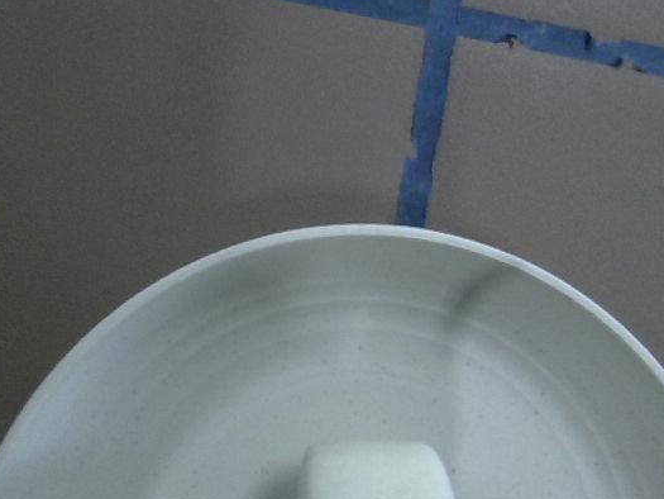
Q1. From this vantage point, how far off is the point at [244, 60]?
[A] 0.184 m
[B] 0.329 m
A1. [A] 0.184 m

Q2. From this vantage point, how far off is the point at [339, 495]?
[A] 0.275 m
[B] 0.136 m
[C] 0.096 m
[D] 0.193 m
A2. [B] 0.136 m

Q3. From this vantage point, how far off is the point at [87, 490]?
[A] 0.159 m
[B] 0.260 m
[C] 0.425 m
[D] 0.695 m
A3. [A] 0.159 m

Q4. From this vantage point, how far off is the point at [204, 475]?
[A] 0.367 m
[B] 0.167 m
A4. [B] 0.167 m

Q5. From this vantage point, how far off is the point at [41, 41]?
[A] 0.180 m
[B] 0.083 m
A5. [A] 0.180 m

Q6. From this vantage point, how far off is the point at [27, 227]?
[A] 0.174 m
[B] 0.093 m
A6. [A] 0.174 m

